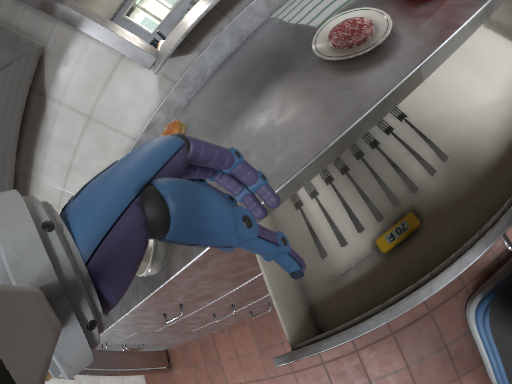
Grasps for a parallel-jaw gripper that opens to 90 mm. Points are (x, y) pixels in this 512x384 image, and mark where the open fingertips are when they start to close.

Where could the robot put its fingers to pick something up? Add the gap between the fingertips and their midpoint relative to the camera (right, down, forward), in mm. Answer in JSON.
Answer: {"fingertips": [[378, 226], [399, 257]], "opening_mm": 73, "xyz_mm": [244, 91, 366]}

